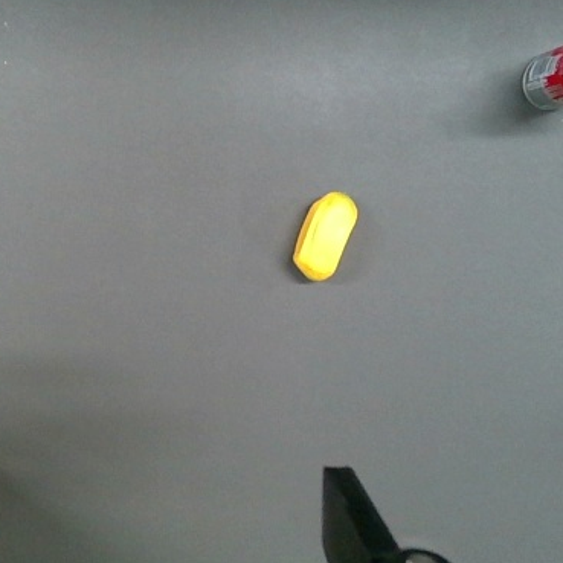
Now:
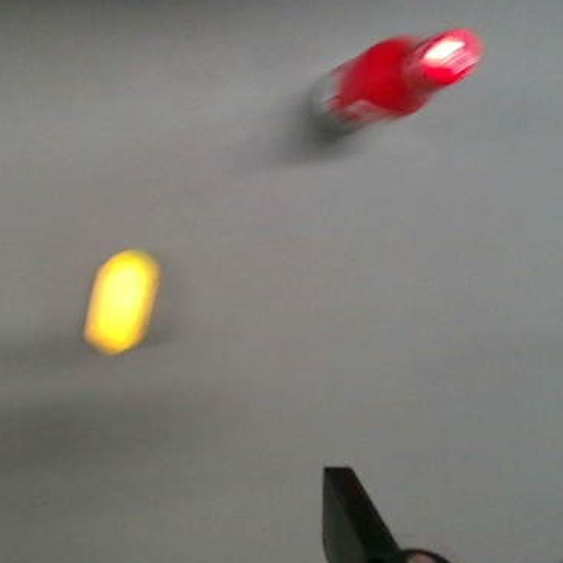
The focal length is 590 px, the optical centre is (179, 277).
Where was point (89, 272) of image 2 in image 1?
[295, 208]
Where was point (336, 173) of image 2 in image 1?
[529, 147]
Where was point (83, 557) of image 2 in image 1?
[242, 470]
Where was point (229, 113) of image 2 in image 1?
[442, 82]
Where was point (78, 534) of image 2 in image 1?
[242, 448]
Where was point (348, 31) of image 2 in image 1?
[561, 20]
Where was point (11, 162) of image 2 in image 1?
[244, 102]
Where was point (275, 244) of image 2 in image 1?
[464, 205]
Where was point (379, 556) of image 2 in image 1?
on the gripper
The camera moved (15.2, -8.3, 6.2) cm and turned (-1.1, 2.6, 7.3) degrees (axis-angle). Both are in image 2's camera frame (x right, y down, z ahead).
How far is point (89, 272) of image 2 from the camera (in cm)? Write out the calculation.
In image 1: (295, 208)
Lens distortion: small
Without the rotation = (295, 208) rotated by (1.1, -2.6, -7.3) degrees = (257, 185)
Disparity in x = 257 − 89 = 168 px
Pixels from centre = 257 − 179 = 78 px
Depth = (focal length × move right − pixels from centre × move ahead) / disparity = (590 × 15.2 − 78 × 6.2) / 168 = (8968 − 483.6) / 168 = 8484.4 / 168 = 50.5 cm
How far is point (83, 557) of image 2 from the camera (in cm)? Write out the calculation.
In image 1: (242, 470)
Lens distortion: small
Without the rotation = (242, 470) rotated by (1.1, -2.6, -7.3) degrees = (238, 449)
Disparity in x = 238 − 83 = 155 px
Pixels from centre = 238 − 179 = 59 px
Depth = (focal length × move right − pixels from centre × move ahead) / disparity = (590 × 15.2 − 59 × 6.2) / 155 = (8968 − 365.8) / 155 = 8602.2 / 155 = 55.5 cm
